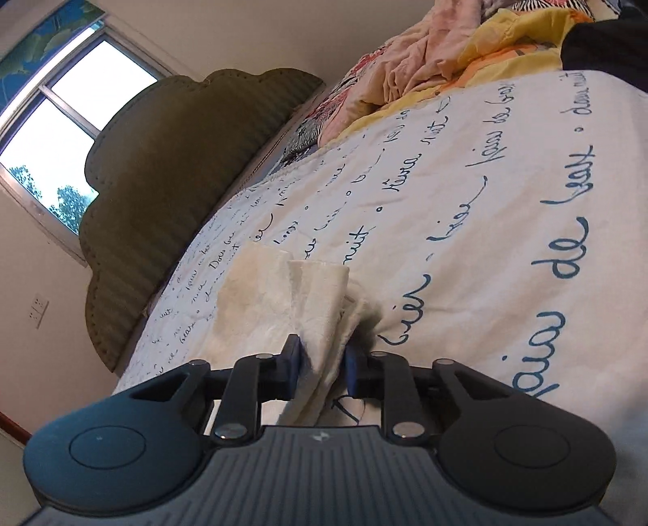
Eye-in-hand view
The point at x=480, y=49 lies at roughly 24 cm from the camera.
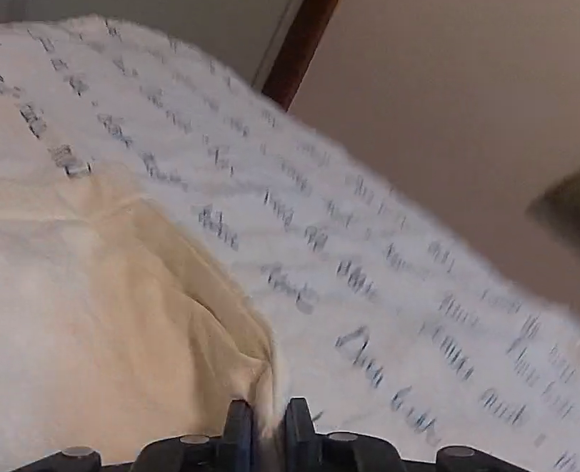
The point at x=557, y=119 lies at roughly 109 cm from the camera.
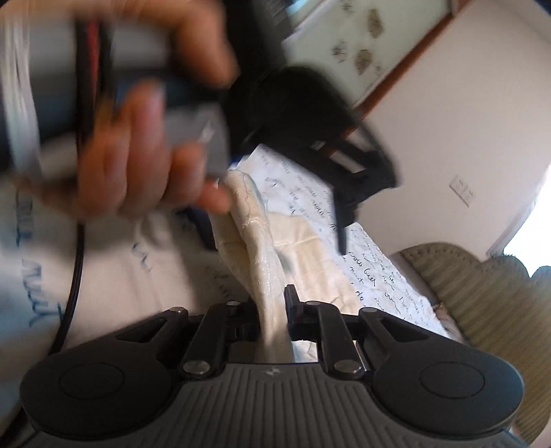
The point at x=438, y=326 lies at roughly 55 cm from the camera.
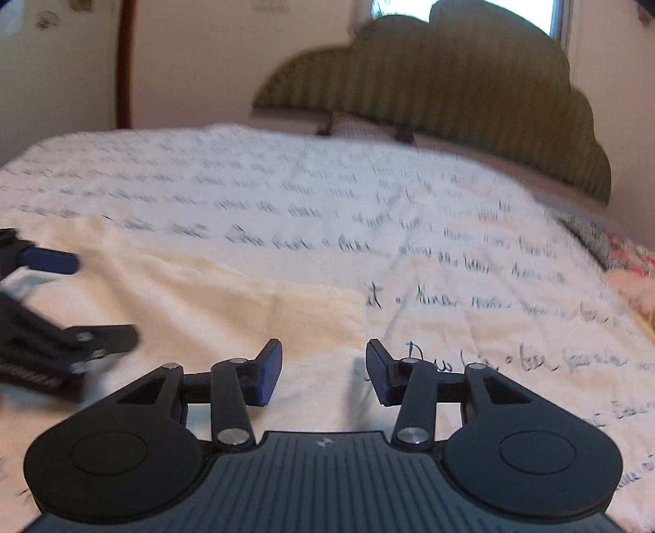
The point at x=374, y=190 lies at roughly 41 cm from the camera.
